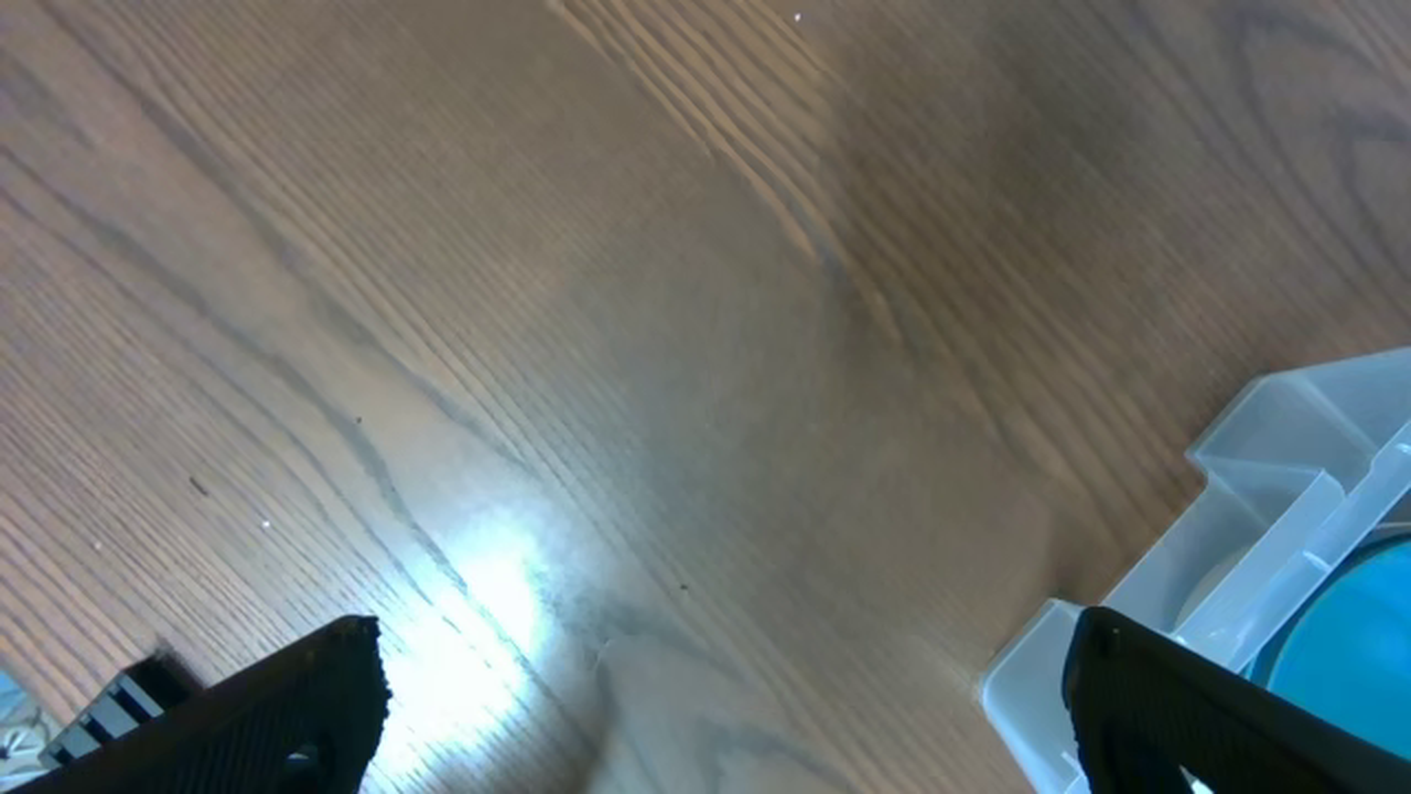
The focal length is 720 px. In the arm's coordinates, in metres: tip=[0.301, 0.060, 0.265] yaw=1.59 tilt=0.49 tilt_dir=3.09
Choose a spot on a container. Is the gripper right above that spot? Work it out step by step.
Container: pixel (1301, 455)
Where the gripper would land: (689, 482)
Offset right in the picture ~ 0.284 m
Offset up in the picture ~ 0.019 m
Picture right, in the arm's axes = (cos(yaw), sin(yaw)) = (cos(1.59), sin(1.59)) = (-0.019, 1.000)
Picture up, in the arm's axes = (-sin(yaw), cos(yaw)) = (-1.000, -0.019)
Move = offset right * picture right + offset up * picture up = 0.284 * (-0.019, 1.000) + 0.019 * (-1.000, -0.019) = (-0.024, 0.284) m
Goal = tip + move = (0.301, 0.060) + (-0.024, 0.284) = (0.277, 0.344) m
Distance to move = sqrt((-0.024)**2 + 0.284**2) = 0.285 m
Lined up (within 0.02 m)? 0.285 >= 0.02, so no
